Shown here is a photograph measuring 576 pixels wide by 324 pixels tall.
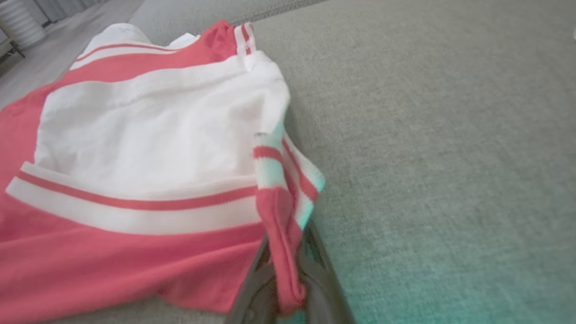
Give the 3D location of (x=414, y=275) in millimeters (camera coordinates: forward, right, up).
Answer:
(86, 39, -35)

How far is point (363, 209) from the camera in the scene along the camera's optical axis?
0.346ft

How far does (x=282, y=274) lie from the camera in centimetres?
7.2

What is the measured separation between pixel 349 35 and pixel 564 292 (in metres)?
0.184

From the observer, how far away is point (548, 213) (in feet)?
0.297

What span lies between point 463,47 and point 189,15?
440 millimetres

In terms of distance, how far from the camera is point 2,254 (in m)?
0.113

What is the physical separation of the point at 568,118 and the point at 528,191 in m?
0.045

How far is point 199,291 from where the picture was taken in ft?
0.306

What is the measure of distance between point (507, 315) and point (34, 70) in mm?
2733

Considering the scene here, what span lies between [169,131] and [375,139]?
3.90 inches

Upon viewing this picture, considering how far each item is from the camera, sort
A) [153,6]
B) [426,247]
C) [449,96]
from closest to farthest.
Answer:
[426,247], [449,96], [153,6]

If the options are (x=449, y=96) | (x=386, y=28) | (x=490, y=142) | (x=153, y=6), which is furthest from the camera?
(x=153, y=6)

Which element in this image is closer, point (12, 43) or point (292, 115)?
point (292, 115)

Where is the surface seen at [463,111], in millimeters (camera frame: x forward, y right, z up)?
(131, 77, 22)

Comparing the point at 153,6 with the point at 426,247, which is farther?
the point at 153,6

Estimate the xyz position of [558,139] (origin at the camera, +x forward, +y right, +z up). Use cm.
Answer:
(11.0, 10.4, 0.9)

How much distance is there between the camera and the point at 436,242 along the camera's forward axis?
3.60 inches

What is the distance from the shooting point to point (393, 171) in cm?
11.5

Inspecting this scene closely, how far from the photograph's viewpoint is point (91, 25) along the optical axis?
2.571m

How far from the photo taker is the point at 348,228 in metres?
0.101

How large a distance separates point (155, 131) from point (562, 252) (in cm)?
17.0

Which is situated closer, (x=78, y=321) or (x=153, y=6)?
(x=78, y=321)
